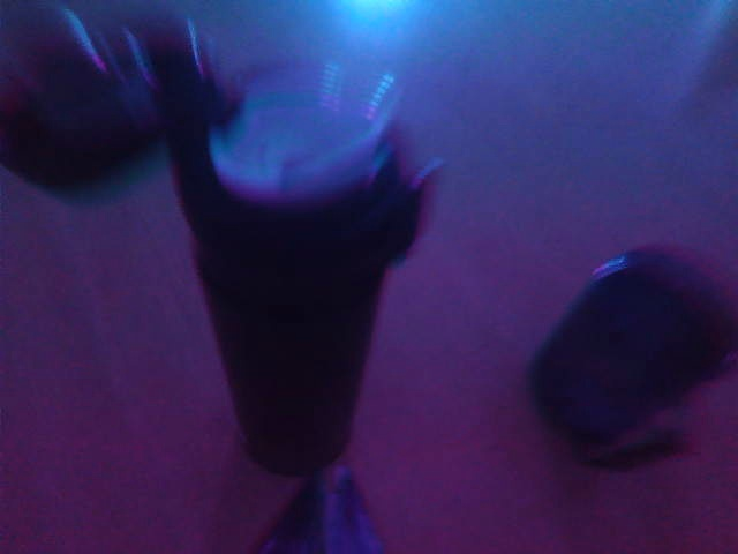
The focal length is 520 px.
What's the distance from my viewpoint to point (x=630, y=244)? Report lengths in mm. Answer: 409 mm.
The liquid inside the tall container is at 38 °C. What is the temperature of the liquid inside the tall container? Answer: 38 °C
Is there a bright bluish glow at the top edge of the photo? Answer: Yes, a bright bluish glow is visible at the top edge.
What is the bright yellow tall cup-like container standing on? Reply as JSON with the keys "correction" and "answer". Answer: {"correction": "The tall cup-like container is dark, not bright yellow.", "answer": "a flat, plain surface that looks purple in this light"}
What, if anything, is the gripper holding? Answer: The gripper does not appear to be holding anything.
